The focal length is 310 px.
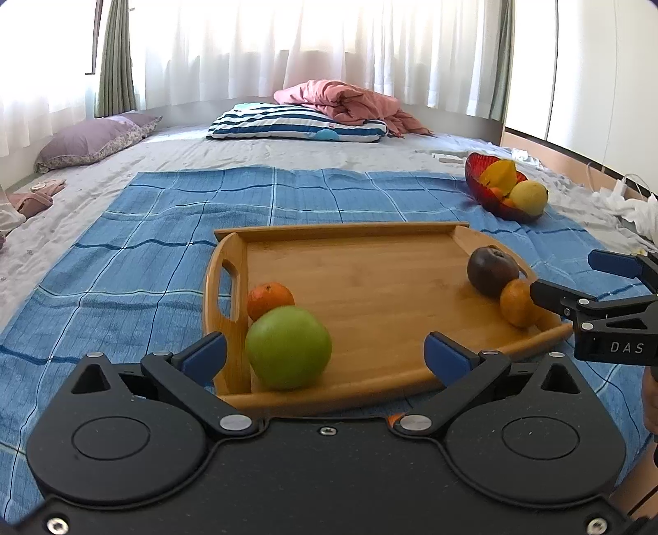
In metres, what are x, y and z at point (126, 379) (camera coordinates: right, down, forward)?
(-0.063, 0.038, 0.076)

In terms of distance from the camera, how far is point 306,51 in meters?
1.367

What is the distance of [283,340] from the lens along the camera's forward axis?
7.32 inches

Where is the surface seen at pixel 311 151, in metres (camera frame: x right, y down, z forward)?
(-0.054, -0.339, 0.924)

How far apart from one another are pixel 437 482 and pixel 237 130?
1194 millimetres

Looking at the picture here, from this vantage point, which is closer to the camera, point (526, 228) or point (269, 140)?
point (526, 228)

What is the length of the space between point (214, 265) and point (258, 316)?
7.4 cm

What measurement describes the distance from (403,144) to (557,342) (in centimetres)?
107.6

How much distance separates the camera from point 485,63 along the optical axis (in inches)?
57.60

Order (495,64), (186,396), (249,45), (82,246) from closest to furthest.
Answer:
(186,396), (82,246), (249,45), (495,64)

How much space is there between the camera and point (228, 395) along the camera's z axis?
0.595 ft

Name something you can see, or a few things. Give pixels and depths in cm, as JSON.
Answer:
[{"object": "blue blanket", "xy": [123, 255], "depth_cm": 34.4}, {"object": "small orange", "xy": [269, 298], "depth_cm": 24.8}]

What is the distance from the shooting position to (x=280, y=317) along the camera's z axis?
7.68 inches

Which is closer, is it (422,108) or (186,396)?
(186,396)

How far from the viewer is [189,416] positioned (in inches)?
2.28

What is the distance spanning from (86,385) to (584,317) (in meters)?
0.224

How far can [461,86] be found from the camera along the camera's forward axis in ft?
5.050

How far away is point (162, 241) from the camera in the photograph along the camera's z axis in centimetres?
37.6
